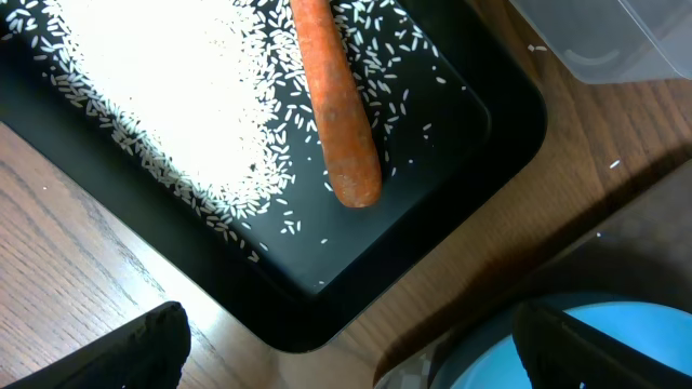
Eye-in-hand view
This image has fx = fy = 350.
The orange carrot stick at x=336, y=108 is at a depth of 17.8 centimetres.
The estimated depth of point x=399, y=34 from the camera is 19.2 centimetres.
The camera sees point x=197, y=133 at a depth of 19.7 centimetres.
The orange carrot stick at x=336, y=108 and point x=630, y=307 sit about 18.2 centimetres from each other.
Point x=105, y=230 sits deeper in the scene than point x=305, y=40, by 3.6 centimetres.
